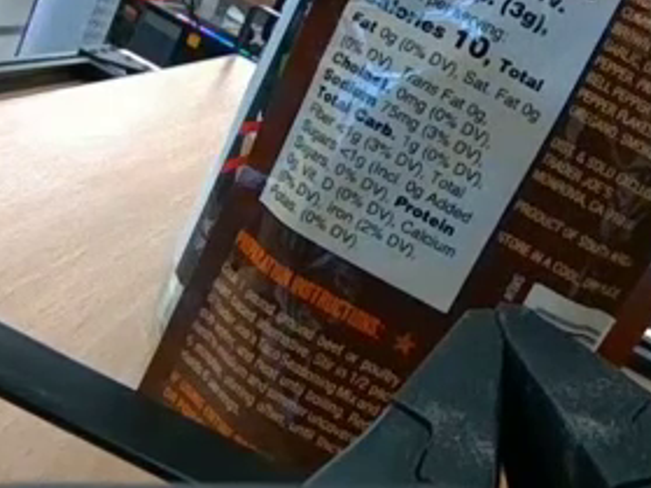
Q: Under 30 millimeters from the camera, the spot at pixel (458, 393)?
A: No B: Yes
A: A: No
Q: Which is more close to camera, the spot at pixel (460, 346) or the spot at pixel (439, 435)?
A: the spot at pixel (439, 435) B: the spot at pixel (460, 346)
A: A: the spot at pixel (439, 435)
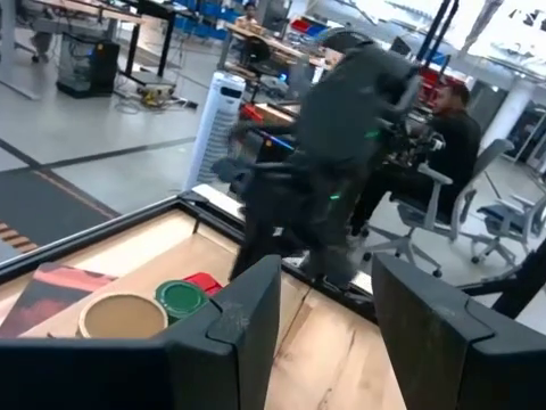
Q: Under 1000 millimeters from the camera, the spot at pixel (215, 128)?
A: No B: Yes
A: A: No
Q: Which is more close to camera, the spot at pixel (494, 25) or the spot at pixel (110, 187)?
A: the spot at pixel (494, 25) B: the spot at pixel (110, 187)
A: B: the spot at pixel (110, 187)
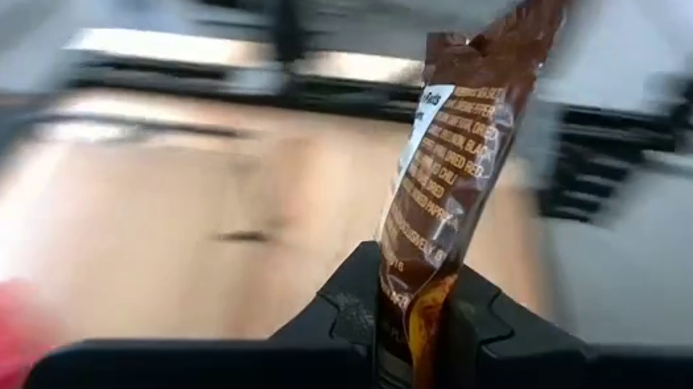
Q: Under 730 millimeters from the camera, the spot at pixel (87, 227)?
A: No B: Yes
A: B: Yes
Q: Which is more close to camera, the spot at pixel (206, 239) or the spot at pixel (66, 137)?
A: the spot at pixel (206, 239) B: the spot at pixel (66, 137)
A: A: the spot at pixel (206, 239)
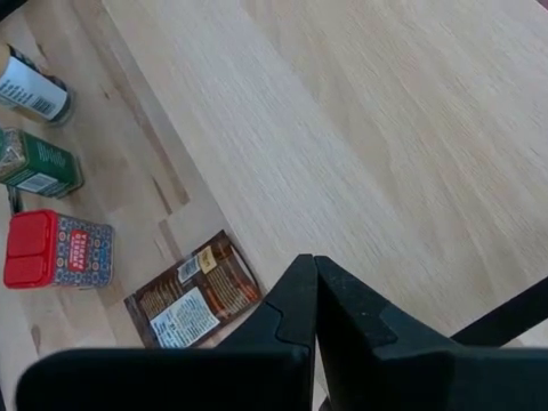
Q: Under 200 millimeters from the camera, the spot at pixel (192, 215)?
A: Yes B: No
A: B: No
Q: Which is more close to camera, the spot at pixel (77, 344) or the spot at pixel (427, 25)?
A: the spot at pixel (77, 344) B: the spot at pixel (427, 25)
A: B: the spot at pixel (427, 25)
